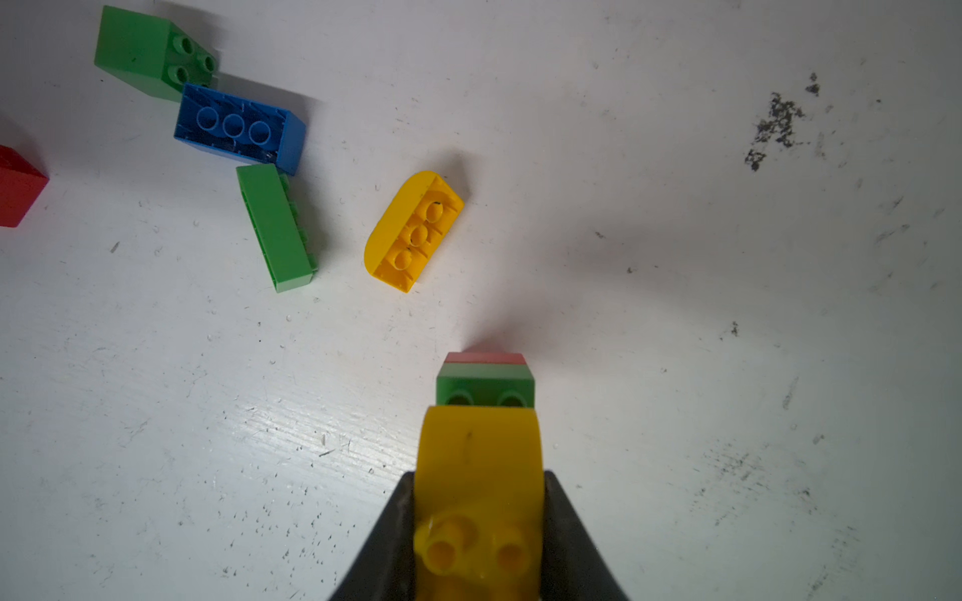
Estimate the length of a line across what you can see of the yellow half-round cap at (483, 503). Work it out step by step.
True span ~ 3.1 cm
Opposite edges: (414, 503), (543, 503)
Span in the image = 543 - 414 = 129 px
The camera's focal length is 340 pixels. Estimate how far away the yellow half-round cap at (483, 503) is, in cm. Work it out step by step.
Distance = focal length * true span / span in the image = 340 * 3.1 / 129 = 8.2 cm
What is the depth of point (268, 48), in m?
0.217
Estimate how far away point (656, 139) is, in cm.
21.7
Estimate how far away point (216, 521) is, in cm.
22.7
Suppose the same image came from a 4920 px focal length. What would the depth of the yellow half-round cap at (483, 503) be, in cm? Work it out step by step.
Distance = focal length * true span / span in the image = 4920 * 3.1 / 129 = 118.2 cm
